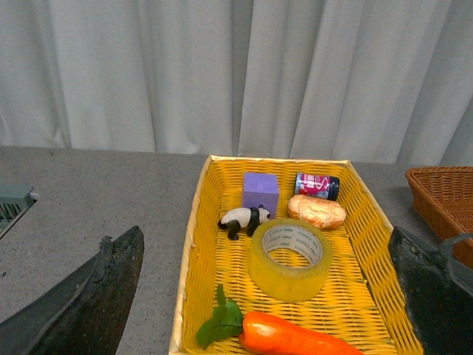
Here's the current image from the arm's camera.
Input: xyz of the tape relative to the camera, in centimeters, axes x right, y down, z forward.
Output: (6.6, 12.9, 36.9)
